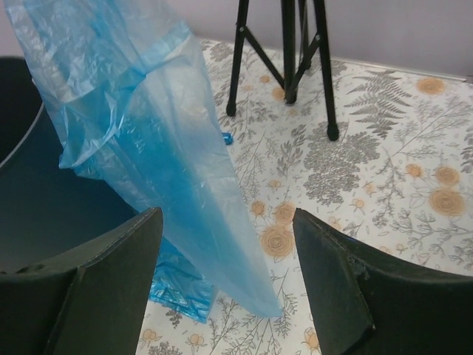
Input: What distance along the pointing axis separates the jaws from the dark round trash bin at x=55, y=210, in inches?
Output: 2.1 inches more.
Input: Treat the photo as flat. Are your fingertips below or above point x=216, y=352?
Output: The fingertips appear above point x=216, y=352 in the photo.
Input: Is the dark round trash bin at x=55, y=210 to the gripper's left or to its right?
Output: That's left.
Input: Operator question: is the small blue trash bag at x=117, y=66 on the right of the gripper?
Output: no
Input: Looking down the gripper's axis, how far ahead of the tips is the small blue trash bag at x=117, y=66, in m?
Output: Roughly 0.087 metres.
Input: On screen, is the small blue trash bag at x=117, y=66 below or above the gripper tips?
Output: The small blue trash bag at x=117, y=66 appears above the gripper tips in the photo.
